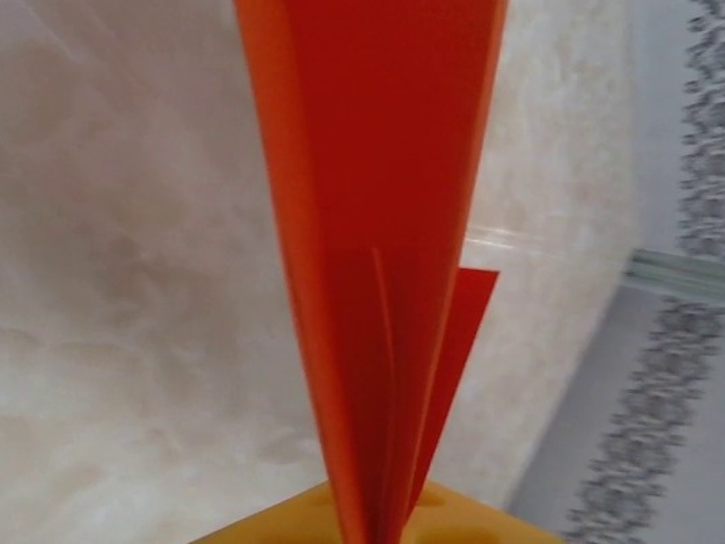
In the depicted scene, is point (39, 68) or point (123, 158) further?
point (123, 158)

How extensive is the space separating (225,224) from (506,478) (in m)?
0.386

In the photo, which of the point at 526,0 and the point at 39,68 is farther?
the point at 526,0

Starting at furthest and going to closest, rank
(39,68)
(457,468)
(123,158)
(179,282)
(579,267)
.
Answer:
(579,267) → (457,468) → (179,282) → (123,158) → (39,68)

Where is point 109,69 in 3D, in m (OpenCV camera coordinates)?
(-0.072, -0.057, 0.154)

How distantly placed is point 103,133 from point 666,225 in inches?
25.44

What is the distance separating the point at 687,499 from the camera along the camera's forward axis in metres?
0.503

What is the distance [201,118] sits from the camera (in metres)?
0.179

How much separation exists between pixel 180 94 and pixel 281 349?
0.107 meters

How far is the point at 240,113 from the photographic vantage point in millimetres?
189

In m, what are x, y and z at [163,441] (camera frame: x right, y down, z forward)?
(-0.073, 0.062, 0.193)

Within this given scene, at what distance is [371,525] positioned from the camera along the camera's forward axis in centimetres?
7.0

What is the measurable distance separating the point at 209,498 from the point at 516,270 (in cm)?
26.3

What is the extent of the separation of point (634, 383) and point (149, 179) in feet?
1.959

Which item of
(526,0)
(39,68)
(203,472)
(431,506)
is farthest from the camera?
(526,0)

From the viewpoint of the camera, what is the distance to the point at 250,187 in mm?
198

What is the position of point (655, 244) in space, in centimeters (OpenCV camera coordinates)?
(37.0, -3.4, 66.3)

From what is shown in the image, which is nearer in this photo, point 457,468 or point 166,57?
point 166,57

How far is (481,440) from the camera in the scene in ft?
1.339

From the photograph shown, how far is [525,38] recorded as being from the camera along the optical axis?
323 mm

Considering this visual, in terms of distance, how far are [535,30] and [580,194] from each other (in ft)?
0.540

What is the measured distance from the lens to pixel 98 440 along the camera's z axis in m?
0.174

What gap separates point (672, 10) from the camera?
458 millimetres
